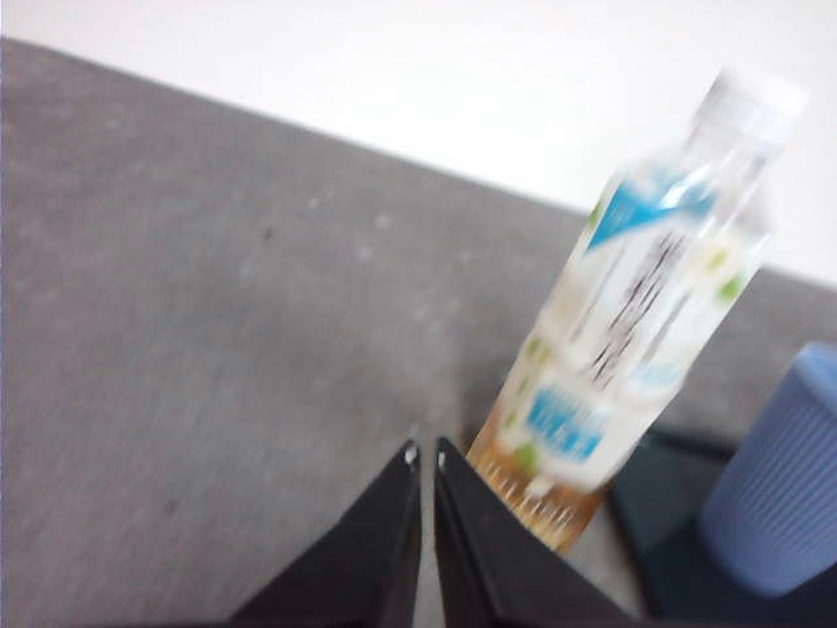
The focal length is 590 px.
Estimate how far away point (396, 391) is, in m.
0.353
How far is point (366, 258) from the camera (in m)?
0.481
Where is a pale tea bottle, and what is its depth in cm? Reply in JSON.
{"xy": [628, 329], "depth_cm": 21.3}
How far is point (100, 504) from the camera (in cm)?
23.5
